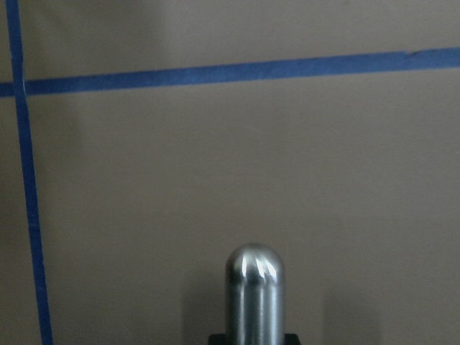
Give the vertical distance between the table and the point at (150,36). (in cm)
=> About 0.0 centimetres.
